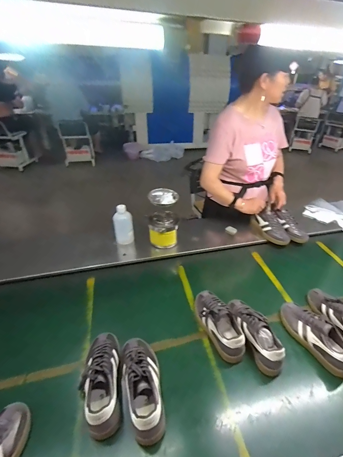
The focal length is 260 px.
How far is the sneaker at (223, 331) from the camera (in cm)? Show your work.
Opposite edges: (199, 292), (240, 361)
True span across the line of sight ≈ 24.8 cm
Span in the image = √((240 - 199)² + (361 - 292)²) = 80 px
Distance = focal length × true span / span in the image = 260 × 24.8 / 80 = 80.6 cm
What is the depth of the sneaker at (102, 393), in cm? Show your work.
Opposite edges: (99, 334), (101, 440)
True span across the line of sight ≈ 26.6 cm
Span in the image = √((101 - 99)² + (440 - 334)²) = 106 px
Distance = focal length × true span / span in the image = 260 × 26.6 / 106 = 65.2 cm
